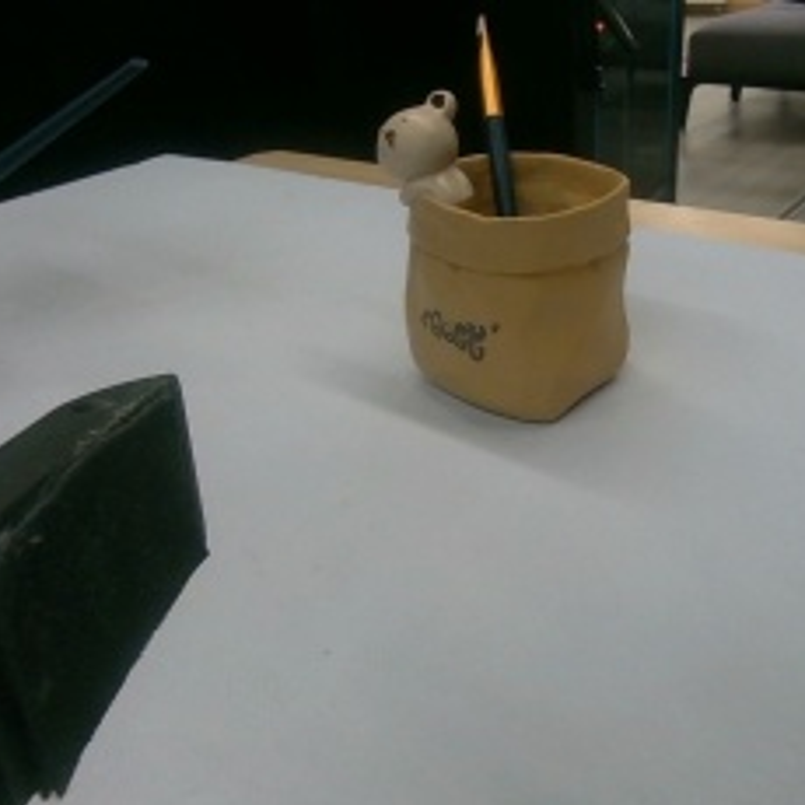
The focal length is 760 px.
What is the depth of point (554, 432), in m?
0.271
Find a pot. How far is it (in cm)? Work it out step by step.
Position in the image: (519, 306)
Opposite edges: (407, 287), (624, 287)
Size in pixels = 624 - 407 = 217 px
True size ≈ 7.8 cm
Depth = focal length × true size / size in pixels = 760 × 7.8 / 217 = 27.3 cm
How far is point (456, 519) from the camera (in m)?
0.235
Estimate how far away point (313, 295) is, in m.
0.386
